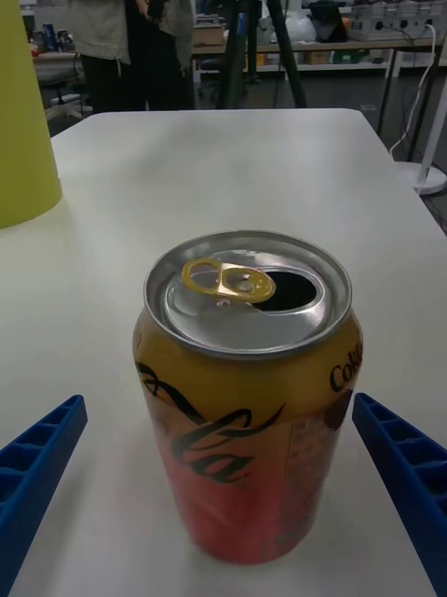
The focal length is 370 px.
What depth does the camera see point x=135, y=97 at?
A) 1.127 m
B) 2.427 m
C) 0.523 m
D) 5.227 m
A)
what depth is point x=74, y=144 at
A) 1.138 m
B) 0.660 m
B)
I want to know how far the can at pixel x=246, y=401 is from the camera.
A) 0.083 m
B) 0.174 m
C) 0.019 m
D) 0.040 m
A)
Distance between point x=206, y=26 and the can at pixel x=246, y=401 please
A) 4.040 m
B) 2.529 m
C) 6.454 m
B)
I'm trying to figure out if point x=206, y=26 or point x=357, y=107 is closer to the camera. Which?
A) point x=206, y=26
B) point x=357, y=107
A)
quick check: point x=390, y=149 or point x=89, y=48 closer to cam?
A) point x=390, y=149
B) point x=89, y=48
B)
Depth to point x=102, y=465, please.
A) 0.187 m
B) 0.028 m
C) 0.099 m
D) 0.053 m
A)
